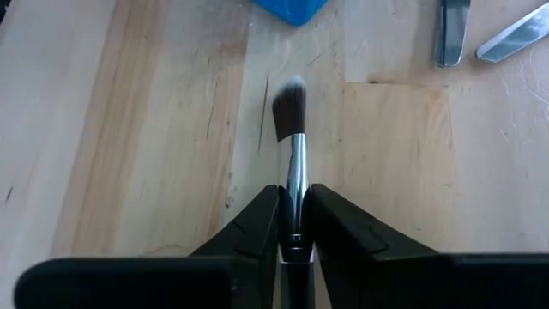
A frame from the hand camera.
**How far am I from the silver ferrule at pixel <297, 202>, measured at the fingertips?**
Around 1.8 cm to the silver ferrule at pixel <297, 202>.

